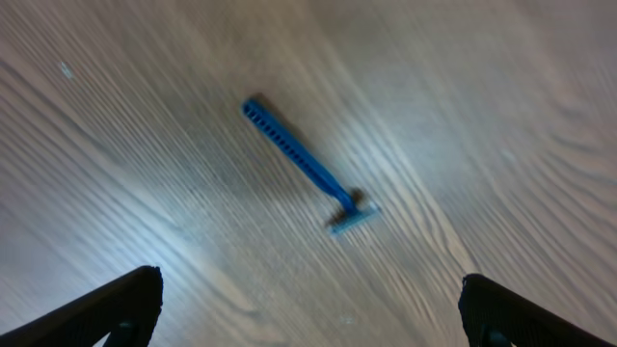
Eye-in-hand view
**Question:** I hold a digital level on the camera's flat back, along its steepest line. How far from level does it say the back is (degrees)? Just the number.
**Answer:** 14

